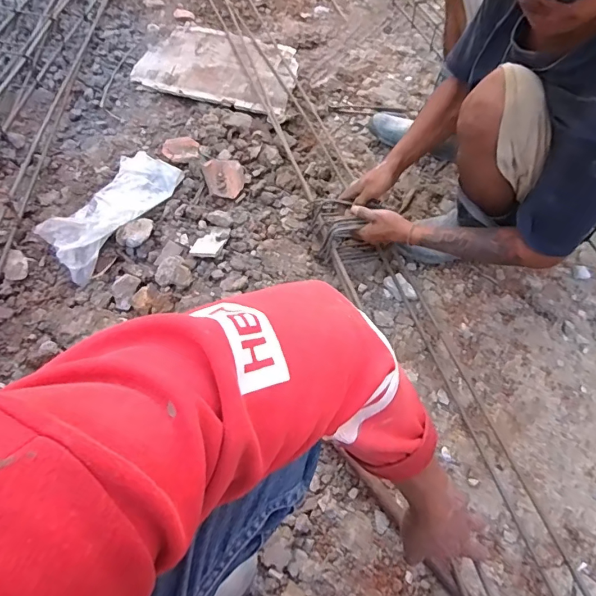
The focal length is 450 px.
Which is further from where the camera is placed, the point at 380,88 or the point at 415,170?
the point at 380,88

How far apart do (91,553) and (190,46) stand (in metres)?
1.482

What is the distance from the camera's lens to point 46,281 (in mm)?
890

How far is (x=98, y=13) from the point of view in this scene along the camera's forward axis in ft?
4.318

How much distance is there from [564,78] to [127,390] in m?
0.667

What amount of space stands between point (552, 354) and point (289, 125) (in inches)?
32.44

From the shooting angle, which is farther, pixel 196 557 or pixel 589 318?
pixel 589 318

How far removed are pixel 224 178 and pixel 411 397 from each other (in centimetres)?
80.2

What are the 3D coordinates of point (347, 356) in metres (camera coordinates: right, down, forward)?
(0.030, 0.036, 0.281)

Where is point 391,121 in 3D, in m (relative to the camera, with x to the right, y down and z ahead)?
(0.241, -0.458, 1.141)

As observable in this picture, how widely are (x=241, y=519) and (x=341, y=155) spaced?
96.6 centimetres

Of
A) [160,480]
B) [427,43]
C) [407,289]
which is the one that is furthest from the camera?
[427,43]

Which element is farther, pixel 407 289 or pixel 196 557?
pixel 407 289

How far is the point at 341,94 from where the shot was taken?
1.320m

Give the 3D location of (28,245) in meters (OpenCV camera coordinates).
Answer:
(-0.554, -0.108, 0.905)

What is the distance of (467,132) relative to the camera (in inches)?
26.55

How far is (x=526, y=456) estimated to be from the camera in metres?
0.784

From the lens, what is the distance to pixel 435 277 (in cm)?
94.2

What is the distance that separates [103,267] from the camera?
2.999 ft

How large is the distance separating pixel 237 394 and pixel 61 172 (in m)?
1.010

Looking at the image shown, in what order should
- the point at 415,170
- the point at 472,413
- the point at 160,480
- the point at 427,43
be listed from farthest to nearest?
the point at 427,43 → the point at 415,170 → the point at 472,413 → the point at 160,480

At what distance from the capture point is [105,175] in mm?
1018

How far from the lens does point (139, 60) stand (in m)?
1.255
